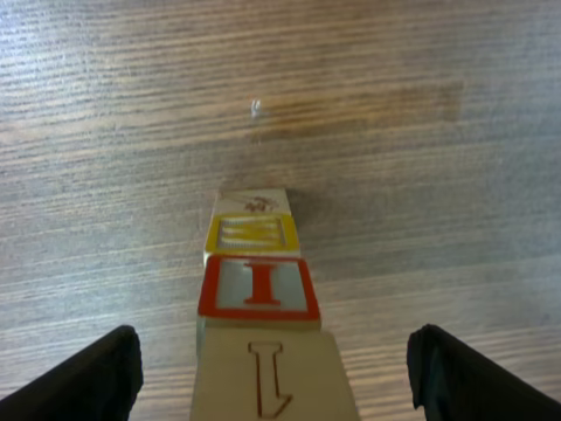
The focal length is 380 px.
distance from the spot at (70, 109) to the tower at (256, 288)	11.4 cm
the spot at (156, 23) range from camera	14.3 cm
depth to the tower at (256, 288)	9.8 cm
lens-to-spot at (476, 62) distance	15.6 cm
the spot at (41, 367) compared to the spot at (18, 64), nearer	the spot at (18, 64)
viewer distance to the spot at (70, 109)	15.3 cm
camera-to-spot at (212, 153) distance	16.4 cm
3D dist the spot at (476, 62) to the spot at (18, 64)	18.3 cm
